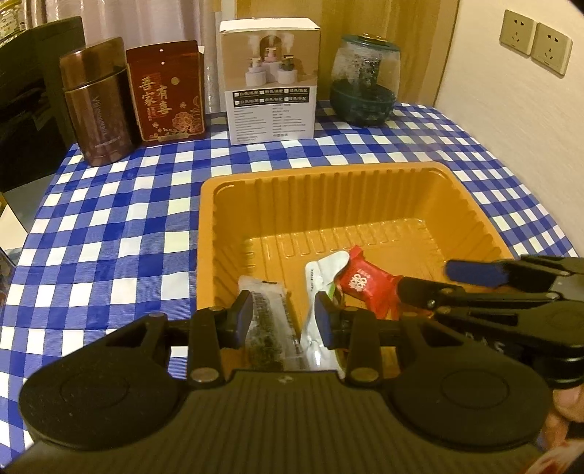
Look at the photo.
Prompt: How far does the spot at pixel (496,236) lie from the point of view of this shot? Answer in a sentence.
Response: It's about 20.7 cm away.

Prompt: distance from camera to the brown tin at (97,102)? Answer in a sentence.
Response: That's 29.3 cm.

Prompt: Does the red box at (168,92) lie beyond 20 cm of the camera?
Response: Yes.

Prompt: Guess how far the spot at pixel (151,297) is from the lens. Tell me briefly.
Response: Approximately 22.6 cm.

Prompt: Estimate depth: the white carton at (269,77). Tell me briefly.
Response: Around 33.2 cm.

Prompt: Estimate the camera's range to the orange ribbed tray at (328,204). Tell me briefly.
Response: 27.8 cm or so.

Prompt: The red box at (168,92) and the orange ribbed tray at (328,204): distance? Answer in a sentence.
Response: They're about 28.6 cm apart.

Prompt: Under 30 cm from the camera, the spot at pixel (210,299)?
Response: Yes.

